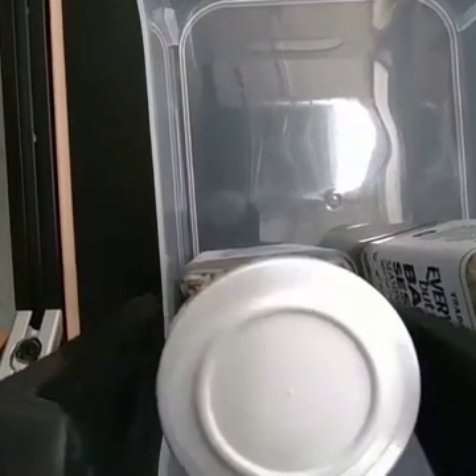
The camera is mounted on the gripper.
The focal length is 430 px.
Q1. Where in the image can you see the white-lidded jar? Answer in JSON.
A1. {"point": [287, 377]}

